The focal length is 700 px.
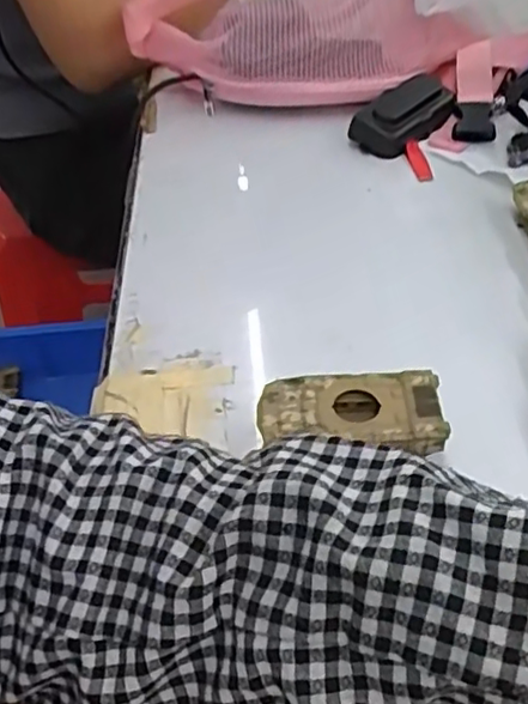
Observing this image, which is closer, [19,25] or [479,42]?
[479,42]

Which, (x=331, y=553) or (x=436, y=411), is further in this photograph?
(x=436, y=411)

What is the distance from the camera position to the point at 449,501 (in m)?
0.219

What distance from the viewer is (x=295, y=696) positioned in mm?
221

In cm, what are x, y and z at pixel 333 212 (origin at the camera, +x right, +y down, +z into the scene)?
(6.3, -12.1, 64.3)

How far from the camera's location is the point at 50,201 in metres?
0.997

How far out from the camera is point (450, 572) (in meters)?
0.207

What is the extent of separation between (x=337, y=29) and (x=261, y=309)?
271 millimetres

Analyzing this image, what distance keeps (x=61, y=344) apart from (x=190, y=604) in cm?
64.3

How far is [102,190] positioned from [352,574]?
795mm

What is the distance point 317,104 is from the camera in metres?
0.675

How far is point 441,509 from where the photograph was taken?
0.222 meters

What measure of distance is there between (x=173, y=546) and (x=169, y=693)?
0.196ft

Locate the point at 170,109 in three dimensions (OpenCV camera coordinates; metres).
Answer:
(-0.084, -0.220, 0.692)

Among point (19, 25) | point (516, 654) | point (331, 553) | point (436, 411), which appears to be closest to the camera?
point (516, 654)

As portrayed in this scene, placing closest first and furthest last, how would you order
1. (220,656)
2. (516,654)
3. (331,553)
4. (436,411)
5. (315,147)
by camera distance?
1. (516,654)
2. (331,553)
3. (220,656)
4. (436,411)
5. (315,147)

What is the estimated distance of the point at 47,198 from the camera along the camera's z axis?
0.999 m

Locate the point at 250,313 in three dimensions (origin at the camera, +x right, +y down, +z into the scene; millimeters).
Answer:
(-11, -34, 670)

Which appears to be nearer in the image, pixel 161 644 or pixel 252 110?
pixel 161 644

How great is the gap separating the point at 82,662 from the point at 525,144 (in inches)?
20.82

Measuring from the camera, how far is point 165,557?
0.798 feet

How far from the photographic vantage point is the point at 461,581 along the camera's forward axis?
0.674ft

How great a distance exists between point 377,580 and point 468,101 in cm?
54.3
